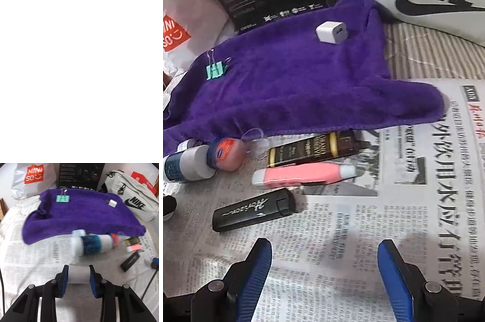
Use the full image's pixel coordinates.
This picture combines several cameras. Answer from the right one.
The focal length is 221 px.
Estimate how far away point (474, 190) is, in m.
0.13
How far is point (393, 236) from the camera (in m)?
0.14
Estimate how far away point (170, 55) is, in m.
0.34
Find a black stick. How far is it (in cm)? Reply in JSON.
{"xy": [252, 211], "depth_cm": 17.0}
